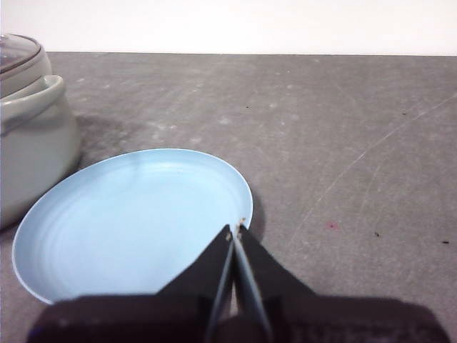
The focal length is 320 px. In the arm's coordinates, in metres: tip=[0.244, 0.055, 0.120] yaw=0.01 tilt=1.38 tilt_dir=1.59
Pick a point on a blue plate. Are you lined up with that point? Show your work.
Blue plate: at (129, 222)
Going straight down, the gripper lands: below the picture
Error right in the picture ≈ -0.101 m
Error up in the picture ≈ 0.131 m
Picture right, in the arm's axes = (cos(yaw), sin(yaw)) = (cos(0.01), sin(0.01)) = (1.000, 0.010)
Picture up, in the arm's axes = (-sin(yaw), cos(yaw)) = (-0.010, 1.000)
Move = error right × picture right + error up × picture up = -0.101 × (1.000, 0.010) + 0.131 × (-0.010, 1.000) = (-0.102, 0.130) m
Goal = tip + move = (0.244, 0.055) + (-0.102, 0.130) = (0.142, 0.185) m
Distance to move = √((-0.102)² + 0.130²) = 0.165 m
Lined up (within 0.02 m)? 0.165 ≥ 0.02, so no
